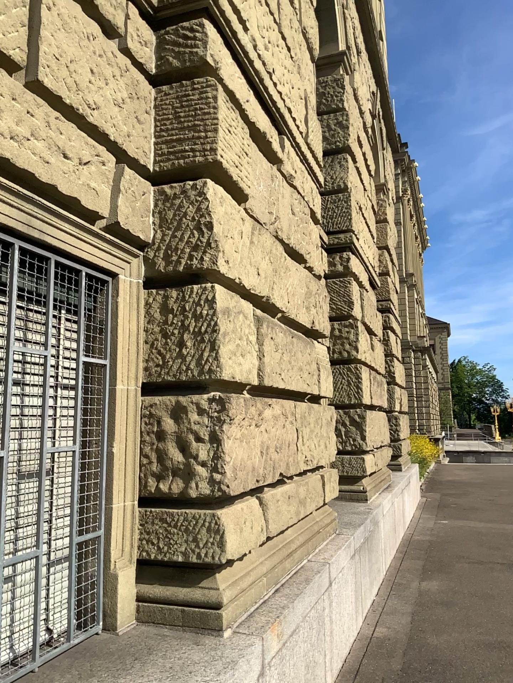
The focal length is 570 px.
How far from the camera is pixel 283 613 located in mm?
2725

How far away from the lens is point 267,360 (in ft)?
10.3

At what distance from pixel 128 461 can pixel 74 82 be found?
1577 mm

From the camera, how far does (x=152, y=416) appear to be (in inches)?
100.0

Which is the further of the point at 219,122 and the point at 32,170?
the point at 219,122

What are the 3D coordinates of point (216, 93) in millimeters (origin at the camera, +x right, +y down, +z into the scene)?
(-193, -1195, 2822)

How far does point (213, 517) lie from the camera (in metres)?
2.42

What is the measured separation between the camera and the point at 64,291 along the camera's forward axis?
2.30 m

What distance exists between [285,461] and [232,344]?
95 centimetres

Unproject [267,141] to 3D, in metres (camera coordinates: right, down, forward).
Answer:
(0.08, -1.23, 3.63)

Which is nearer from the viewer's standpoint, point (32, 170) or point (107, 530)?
point (32, 170)

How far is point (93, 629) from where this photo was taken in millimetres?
2357

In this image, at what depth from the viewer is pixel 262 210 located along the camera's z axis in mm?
3438

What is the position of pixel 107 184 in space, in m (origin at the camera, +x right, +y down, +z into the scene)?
(-0.63, -0.64, 2.41)

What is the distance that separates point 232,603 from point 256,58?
3.08 meters

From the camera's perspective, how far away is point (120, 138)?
2.51m

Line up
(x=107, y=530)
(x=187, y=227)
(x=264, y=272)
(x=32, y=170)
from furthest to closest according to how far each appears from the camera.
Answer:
(x=264, y=272), (x=187, y=227), (x=107, y=530), (x=32, y=170)

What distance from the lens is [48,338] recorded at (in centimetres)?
224

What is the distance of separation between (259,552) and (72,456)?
3.47ft

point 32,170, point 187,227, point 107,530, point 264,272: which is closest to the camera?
point 32,170

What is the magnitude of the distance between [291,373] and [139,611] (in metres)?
1.65

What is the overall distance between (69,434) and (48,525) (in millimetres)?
360

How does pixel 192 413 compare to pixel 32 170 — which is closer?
pixel 32 170
